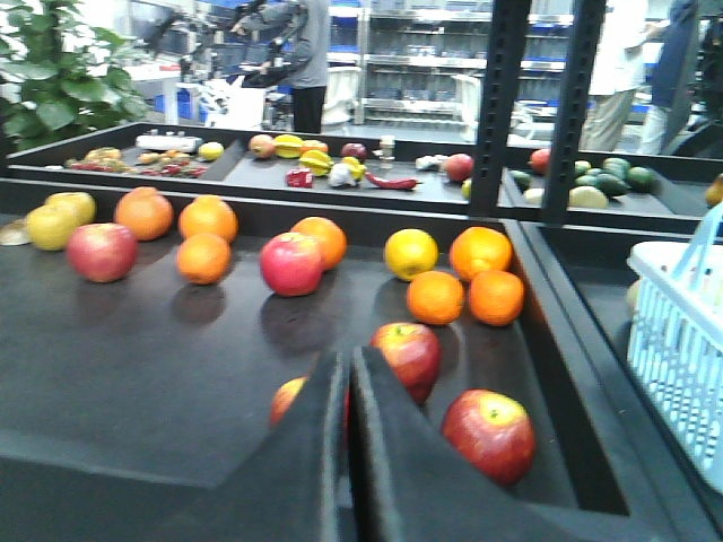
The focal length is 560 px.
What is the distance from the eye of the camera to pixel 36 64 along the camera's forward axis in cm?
241.7

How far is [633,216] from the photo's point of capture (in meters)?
1.068

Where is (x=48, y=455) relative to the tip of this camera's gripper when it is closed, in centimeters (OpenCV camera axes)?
(-21.2, 11.7, 27.7)

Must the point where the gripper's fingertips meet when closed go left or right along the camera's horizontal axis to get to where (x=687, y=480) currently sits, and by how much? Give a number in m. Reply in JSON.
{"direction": "right", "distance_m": 0.245}

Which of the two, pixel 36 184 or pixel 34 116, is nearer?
pixel 36 184

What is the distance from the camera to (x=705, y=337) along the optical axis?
470 mm

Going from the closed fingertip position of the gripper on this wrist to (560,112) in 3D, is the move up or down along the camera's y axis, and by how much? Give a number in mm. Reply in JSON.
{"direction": "up", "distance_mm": 261}

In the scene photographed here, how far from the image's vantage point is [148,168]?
60.14 inches

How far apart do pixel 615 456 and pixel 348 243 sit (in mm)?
689

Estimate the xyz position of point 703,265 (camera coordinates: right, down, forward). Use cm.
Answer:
(31.8, 1.6, 50.5)

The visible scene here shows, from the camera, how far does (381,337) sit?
1.887 feet

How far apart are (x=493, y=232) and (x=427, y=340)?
0.377m

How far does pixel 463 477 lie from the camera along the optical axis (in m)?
0.073

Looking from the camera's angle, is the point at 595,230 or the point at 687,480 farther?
the point at 595,230

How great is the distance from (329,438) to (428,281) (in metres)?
0.674

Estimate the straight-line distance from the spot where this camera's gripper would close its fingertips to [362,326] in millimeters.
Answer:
636

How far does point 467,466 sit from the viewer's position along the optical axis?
7.6 cm

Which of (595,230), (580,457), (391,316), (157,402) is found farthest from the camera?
(595,230)

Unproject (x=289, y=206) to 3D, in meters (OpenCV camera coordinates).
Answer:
(-0.111, -0.079, 1.056)

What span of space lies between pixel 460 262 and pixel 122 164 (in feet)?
3.391

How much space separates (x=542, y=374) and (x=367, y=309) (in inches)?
10.25

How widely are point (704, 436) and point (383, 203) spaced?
2.401ft

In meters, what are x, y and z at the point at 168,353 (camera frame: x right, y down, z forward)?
(-0.213, 0.126, 0.665)

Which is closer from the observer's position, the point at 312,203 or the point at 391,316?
the point at 391,316

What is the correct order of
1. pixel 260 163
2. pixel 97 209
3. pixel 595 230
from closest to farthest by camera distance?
pixel 595 230
pixel 97 209
pixel 260 163

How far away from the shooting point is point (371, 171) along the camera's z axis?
165.5 centimetres

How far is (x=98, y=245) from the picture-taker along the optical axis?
81.6 cm
